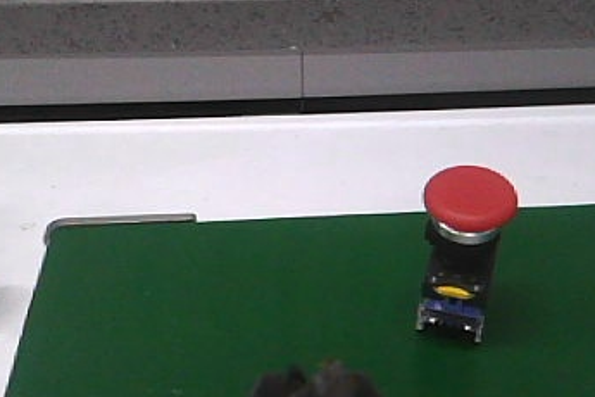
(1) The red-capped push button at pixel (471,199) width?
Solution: 3.7 cm.
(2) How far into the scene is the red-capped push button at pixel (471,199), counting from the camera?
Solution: 34.7 cm.
